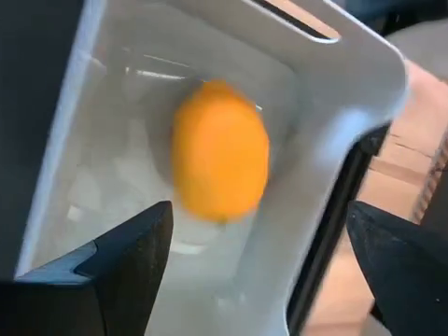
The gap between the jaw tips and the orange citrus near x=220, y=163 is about 7 cm.
